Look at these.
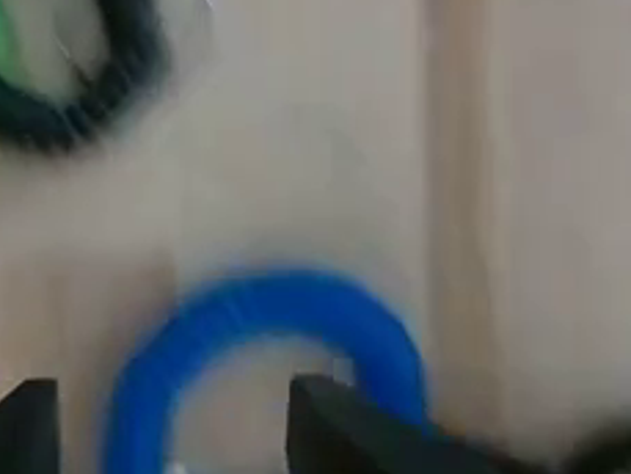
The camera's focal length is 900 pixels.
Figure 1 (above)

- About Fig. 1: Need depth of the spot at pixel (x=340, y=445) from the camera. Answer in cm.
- Approximately 8.9 cm.
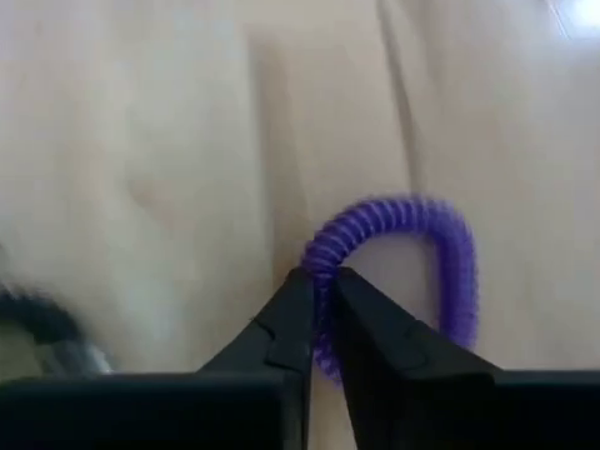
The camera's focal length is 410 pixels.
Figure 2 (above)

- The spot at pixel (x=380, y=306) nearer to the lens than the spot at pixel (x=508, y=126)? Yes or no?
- Yes.
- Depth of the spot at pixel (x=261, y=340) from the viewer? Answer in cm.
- Approximately 6.8 cm.
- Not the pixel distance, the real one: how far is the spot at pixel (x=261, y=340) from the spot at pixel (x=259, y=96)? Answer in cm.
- Approximately 8.6 cm.
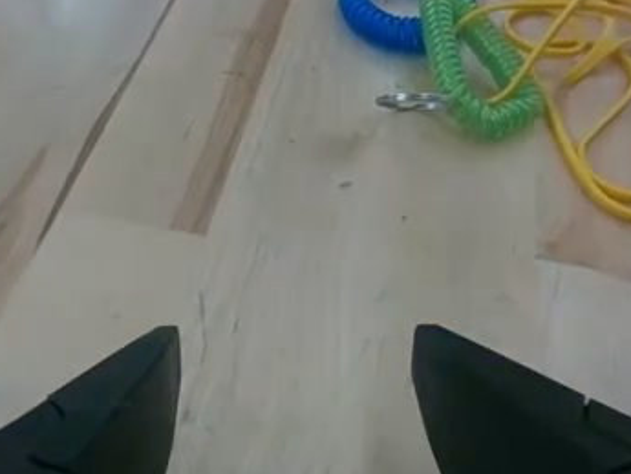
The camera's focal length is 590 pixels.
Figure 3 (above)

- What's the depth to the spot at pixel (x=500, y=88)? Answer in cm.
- Approximately 19.6 cm.
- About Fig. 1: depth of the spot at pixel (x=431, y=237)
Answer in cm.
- Approximately 17.5 cm.
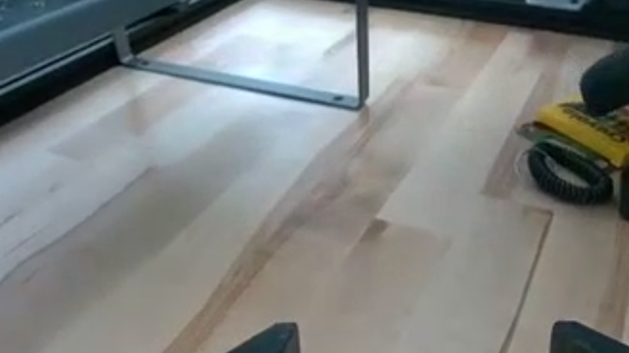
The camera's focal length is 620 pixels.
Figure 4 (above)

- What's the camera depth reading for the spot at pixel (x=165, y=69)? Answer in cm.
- Approximately 51.2 cm.
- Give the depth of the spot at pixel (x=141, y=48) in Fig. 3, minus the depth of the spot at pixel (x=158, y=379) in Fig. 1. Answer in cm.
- 4.9 cm.
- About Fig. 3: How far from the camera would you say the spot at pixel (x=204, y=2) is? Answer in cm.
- Approximately 22.1 cm.
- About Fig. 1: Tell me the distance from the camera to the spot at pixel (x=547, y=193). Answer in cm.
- Approximately 18.0 cm.
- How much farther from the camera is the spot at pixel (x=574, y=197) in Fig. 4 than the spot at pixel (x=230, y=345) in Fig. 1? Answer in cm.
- 17.0 cm.
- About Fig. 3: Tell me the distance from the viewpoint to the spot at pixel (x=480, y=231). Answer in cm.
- Approximately 16.4 cm.
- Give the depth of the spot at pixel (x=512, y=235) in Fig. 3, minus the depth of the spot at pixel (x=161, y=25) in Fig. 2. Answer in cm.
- 3.3 cm.
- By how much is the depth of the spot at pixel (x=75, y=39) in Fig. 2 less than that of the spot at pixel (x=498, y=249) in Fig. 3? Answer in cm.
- 3.4 cm.
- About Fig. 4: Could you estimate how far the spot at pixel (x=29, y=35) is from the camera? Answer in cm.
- Approximately 19.4 cm.
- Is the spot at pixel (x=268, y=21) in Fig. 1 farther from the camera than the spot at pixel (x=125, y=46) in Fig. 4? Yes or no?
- No.
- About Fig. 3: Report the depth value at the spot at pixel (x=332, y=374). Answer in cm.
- Approximately 13.7 cm.
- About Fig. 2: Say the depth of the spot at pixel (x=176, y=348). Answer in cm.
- Approximately 11.2 cm.
